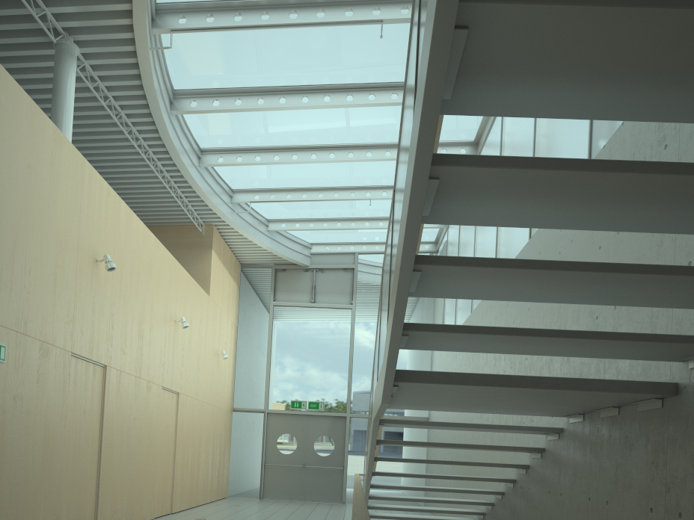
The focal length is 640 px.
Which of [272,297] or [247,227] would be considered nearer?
[247,227]

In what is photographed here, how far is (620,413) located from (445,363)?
342 inches

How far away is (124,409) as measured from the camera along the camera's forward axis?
794 centimetres

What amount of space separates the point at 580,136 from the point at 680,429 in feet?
10.3

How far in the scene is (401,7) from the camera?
788 cm

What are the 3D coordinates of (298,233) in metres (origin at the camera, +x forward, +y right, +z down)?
(15.32, -1.11, -0.55)

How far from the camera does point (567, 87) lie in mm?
1996

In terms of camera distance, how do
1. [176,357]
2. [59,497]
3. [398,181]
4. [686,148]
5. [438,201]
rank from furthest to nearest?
[176,357], [59,497], [686,148], [398,181], [438,201]

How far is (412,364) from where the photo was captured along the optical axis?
1519cm

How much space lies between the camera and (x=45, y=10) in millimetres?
6990

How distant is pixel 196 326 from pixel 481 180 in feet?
33.0

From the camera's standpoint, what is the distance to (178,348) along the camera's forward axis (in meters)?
10.4

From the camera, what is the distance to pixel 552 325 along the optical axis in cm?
576

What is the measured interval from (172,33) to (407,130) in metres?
5.67

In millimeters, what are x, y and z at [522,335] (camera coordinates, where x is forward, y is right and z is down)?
(2931, 799, 341)

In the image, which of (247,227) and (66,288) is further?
(247,227)

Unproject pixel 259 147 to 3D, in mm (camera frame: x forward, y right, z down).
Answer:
(11100, -1406, -1717)

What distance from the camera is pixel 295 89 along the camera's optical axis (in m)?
9.49

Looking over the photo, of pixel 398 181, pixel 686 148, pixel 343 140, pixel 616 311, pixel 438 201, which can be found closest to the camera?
pixel 438 201

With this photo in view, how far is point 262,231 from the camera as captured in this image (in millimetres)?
14141

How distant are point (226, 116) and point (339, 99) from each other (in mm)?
1768

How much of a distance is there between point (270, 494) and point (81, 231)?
9345 millimetres

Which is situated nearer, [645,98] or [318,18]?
[645,98]
